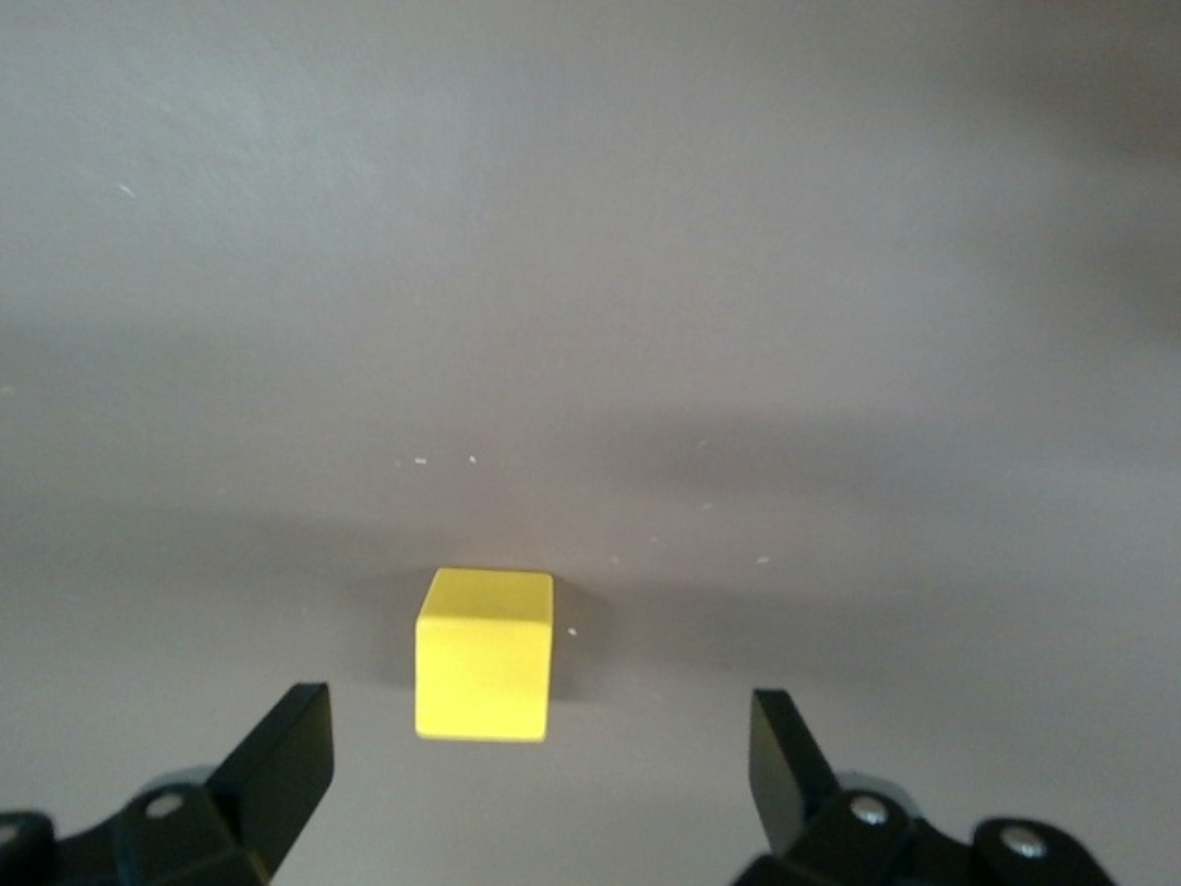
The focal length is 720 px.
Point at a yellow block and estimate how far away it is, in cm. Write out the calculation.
Location: (482, 654)
Opposite edges: (479, 741), (487, 570)
Size in the image = √((487 − 479)² + (741 − 570)²) = 171 px
True size ≈ 6.7 cm
Distance from the camera = focal length × true size ÷ size in the image = 720 × 6.7 ÷ 171 = 28.2 cm
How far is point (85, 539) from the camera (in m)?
0.301
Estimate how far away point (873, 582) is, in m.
0.312
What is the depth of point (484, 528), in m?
0.303
